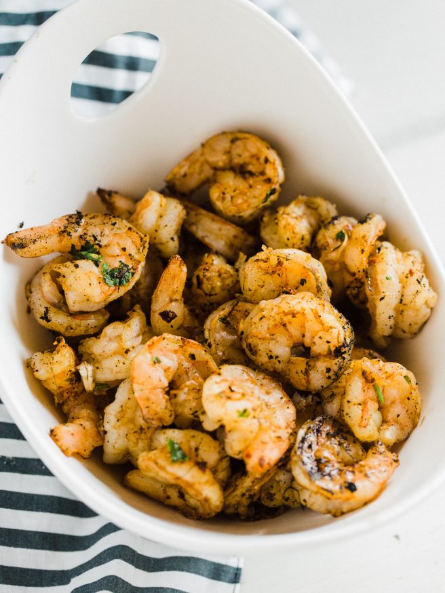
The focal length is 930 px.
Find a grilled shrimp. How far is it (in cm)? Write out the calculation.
Location: (90, 255)
Edges: (7, 235), (140, 270)
Apparent size = sqrt((140 - 7)^2 + (270 - 235)^2) = 138 px
True size ≈ 5.6 cm
Depth = focal length * true size / apparent size = 930 * 5.6 / 138 = 37.7 cm
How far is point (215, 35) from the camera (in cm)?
39.4
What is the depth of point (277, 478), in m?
0.355
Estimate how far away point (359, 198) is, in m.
0.419
